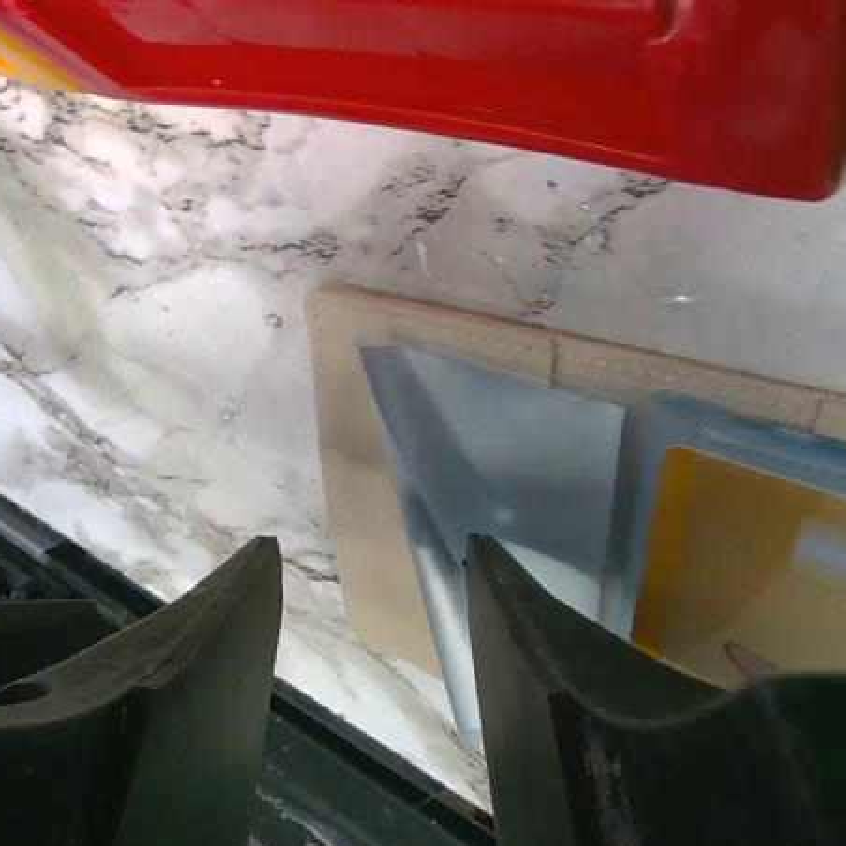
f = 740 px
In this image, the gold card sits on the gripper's right.
